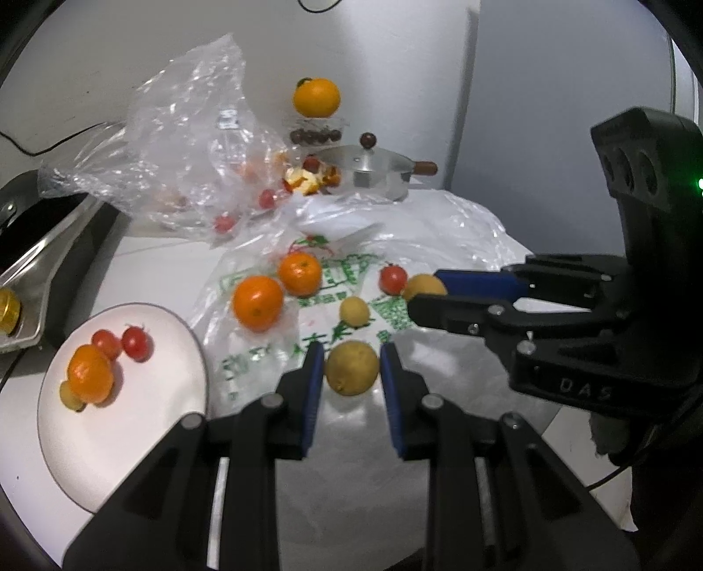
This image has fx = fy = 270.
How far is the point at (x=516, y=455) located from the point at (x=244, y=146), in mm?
They're about 388 millimetres apart.

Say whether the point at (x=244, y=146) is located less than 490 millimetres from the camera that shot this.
yes

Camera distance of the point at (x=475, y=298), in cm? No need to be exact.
Close to 12 centimetres.

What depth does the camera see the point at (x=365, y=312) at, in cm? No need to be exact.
The depth is 22 centimetres.

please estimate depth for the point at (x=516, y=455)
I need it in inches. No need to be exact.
The depth is 2 inches.

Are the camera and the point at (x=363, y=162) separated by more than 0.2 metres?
yes

